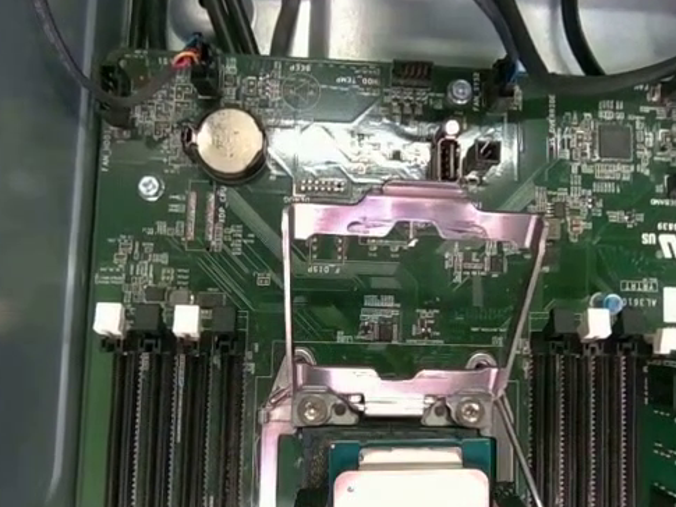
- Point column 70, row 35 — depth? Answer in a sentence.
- The distance from the camera to point column 70, row 35 is 6.4 inches.
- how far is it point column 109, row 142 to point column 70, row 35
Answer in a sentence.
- Going straight from point column 109, row 142 to point column 70, row 35 covers 1.2 inches.
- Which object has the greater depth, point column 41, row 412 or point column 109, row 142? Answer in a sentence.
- Of the two, point column 41, row 412 and point column 109, row 142, the farther is point column 109, row 142.
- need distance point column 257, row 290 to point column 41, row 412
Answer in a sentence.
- The straight-line distance between point column 257, row 290 and point column 41, row 412 is 2.6 inches.
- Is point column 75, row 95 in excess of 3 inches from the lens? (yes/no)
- yes
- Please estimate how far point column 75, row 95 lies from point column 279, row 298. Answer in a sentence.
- The vector from point column 75, row 95 to point column 279, row 298 has a length of 3.2 inches.
